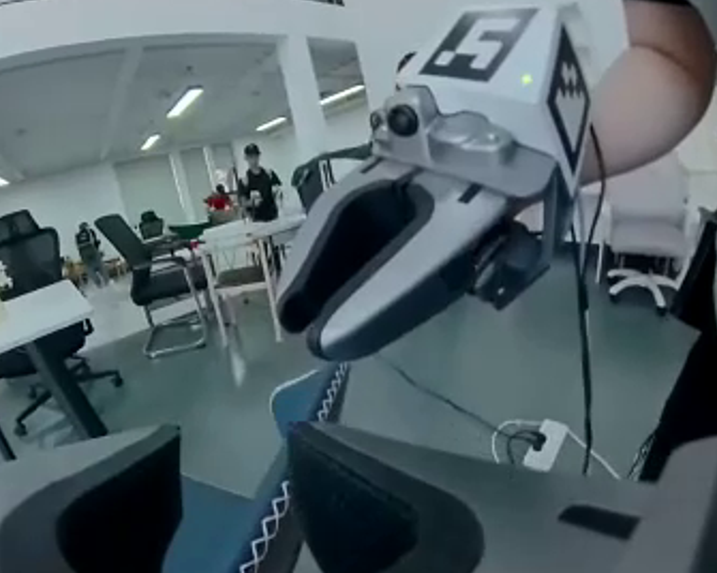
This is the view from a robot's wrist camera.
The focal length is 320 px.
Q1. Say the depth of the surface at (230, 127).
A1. The surface at (230, 127) sits about 4.55 m away.

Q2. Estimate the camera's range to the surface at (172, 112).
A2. Its depth is about 3.47 m.

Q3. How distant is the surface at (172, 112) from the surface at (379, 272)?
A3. Approximately 4.71 m.

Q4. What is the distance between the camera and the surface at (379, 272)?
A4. 0.14 m from the camera.

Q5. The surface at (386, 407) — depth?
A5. 1.31 m, roughly.

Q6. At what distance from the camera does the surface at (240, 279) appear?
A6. The depth is 1.82 m.

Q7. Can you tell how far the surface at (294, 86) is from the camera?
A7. Maybe 2.77 m.

